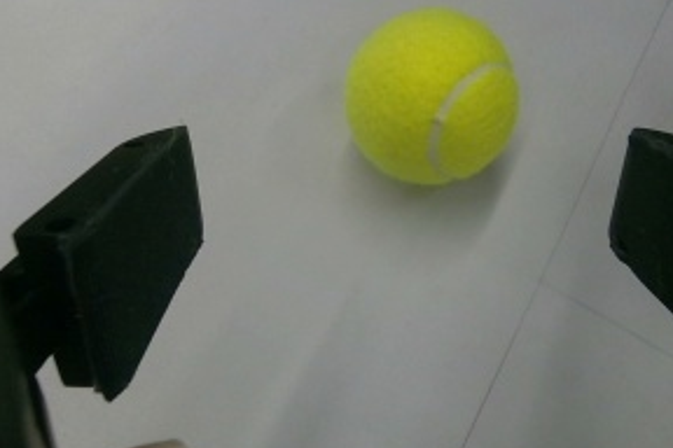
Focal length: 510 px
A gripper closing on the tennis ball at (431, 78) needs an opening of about 6.1 cm.
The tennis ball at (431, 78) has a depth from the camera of 16.6 cm.
